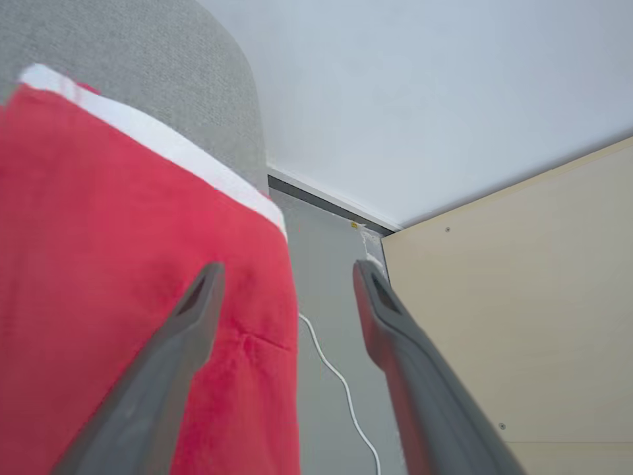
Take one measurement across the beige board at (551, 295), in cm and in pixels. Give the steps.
Physical span ~ 59.9 cm
Edge pixels: (551, 170), (551, 442)
Span in the image = 442 - 170 = 272 px
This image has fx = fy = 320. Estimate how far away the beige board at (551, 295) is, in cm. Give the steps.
Distance = focal length * physical span / span in the image = 320 * 59.9 / 272 = 70.5 cm
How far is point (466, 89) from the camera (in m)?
0.531
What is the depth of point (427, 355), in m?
0.072
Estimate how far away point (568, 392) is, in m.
0.636
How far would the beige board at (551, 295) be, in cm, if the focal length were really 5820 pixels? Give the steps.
Distance = focal length * physical span / span in the image = 5820 * 59.9 / 272 = 1281.7 cm
